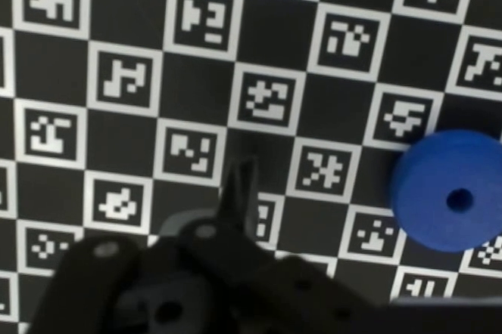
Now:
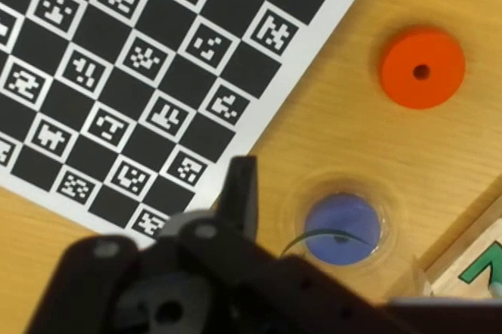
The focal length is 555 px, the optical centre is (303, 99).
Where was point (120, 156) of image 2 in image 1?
out of view
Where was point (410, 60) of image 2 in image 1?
out of view
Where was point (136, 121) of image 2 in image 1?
hidden
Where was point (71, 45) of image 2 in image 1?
[401, 269]
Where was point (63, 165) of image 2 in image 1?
out of view
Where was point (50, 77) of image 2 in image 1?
hidden
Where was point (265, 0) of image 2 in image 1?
out of view
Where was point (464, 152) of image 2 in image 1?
out of view
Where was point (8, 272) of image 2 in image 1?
out of view
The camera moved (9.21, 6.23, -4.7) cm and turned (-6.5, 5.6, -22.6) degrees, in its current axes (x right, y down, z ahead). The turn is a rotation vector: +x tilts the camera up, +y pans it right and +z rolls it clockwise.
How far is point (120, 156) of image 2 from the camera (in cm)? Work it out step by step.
Same point in image 1: out of view, so can't triangulate
Depth ≈ 25.8 cm
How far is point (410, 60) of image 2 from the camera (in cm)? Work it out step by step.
Same point in image 1: out of view, so can't triangulate
Depth ≈ 23.7 cm
